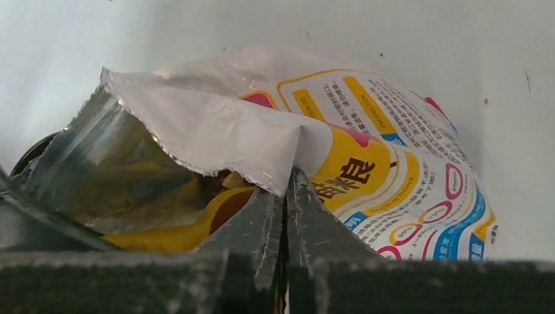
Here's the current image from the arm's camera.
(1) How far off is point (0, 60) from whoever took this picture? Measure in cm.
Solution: The camera is 64.9 cm from point (0, 60).
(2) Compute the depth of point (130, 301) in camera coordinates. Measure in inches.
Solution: About 1.4 in from the camera.
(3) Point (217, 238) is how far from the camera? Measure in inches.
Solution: It's 3.6 in away.
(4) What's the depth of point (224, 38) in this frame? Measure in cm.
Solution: About 55.1 cm from the camera.
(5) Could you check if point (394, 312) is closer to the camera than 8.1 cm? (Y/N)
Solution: Y
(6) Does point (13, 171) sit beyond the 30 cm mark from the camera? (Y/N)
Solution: Y
